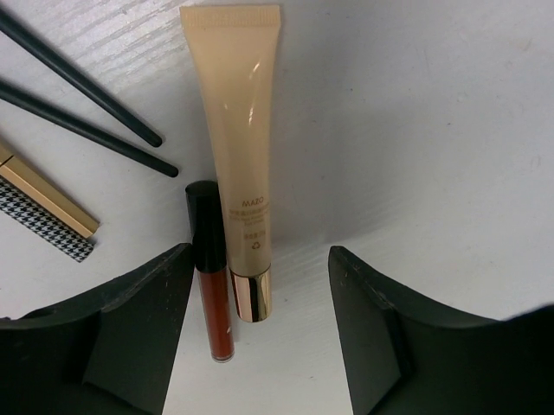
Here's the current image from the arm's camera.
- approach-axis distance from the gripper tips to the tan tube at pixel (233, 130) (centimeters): 1.2
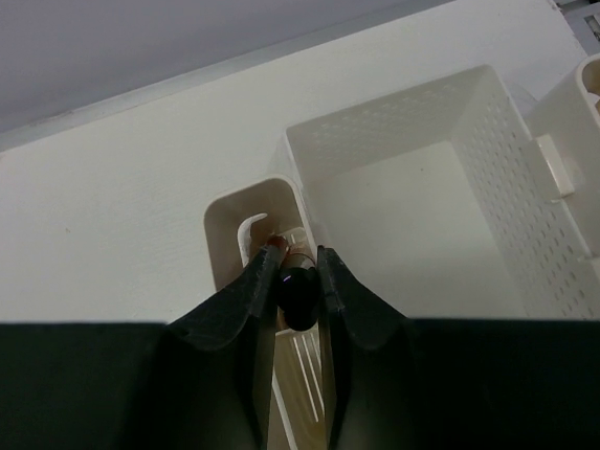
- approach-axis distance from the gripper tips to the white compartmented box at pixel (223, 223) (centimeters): 3.1
